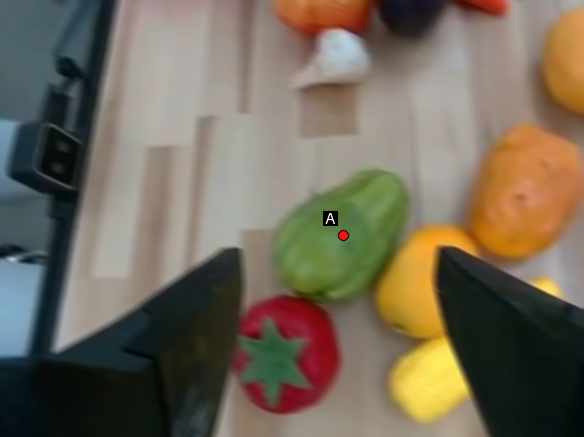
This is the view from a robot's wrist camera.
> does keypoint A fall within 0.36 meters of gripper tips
Yes
